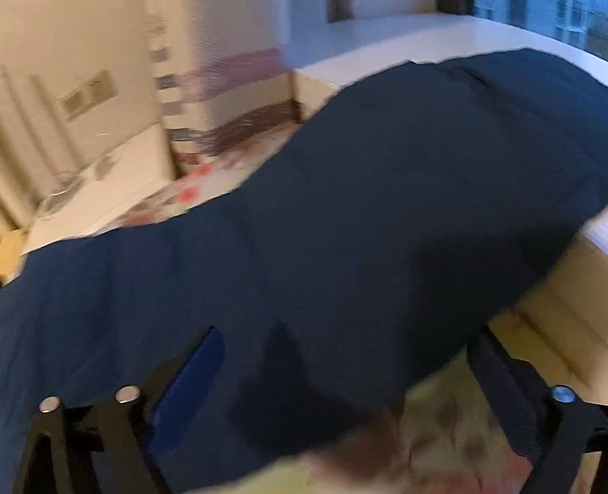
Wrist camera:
Give the depth of pixel column 207, row 223 relative to the camera.
A. 0.30 meters B. 0.19 meters C. 0.45 meters D. 0.13 meters

B

I'm wondering how far pixel column 136, row 137 is from pixel column 505, row 192.
A. 1.60 meters B. 0.96 meters

B

Which is the more distant of pixel column 163, row 79 and pixel column 578, row 190?
A. pixel column 578, row 190 B. pixel column 163, row 79

B

What's the extra depth of pixel column 411, row 15 beyond pixel column 505, row 192?
A. 0.54 meters B. 0.32 meters

B

Checking: how far is pixel column 220, row 283 from my camera right now?
A. 0.08 meters B. 0.32 meters C. 0.17 meters

C

Let me know the depth of pixel column 136, row 137.
A. 0.80 meters B. 1.28 meters

A

Pixel column 411, row 15 to pixel column 163, row 79, how far?
A. 2.42 meters B. 0.50 meters C. 5.32 meters D. 1.10 meters

B

